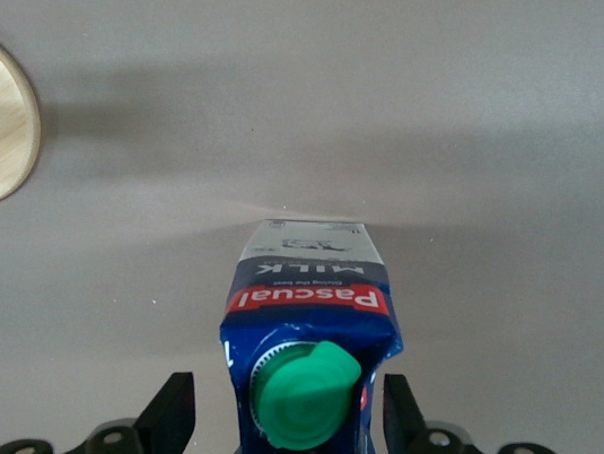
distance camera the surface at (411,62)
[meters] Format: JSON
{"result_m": 0.299}

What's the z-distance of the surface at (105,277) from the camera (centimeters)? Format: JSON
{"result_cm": 33.3}

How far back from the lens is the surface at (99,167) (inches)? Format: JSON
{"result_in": 12.4}

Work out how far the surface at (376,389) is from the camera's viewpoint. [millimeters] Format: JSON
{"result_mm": 350}

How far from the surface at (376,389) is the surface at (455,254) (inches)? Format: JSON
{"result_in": 5.0}

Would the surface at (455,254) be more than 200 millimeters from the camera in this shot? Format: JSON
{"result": true}

